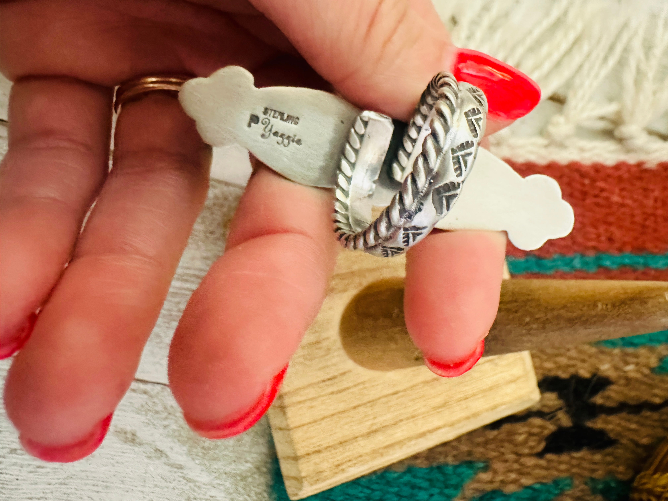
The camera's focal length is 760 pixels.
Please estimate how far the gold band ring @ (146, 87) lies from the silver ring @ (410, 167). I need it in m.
0.044 metres
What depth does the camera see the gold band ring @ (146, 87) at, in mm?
111 millimetres
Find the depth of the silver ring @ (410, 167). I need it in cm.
9.3 centimetres
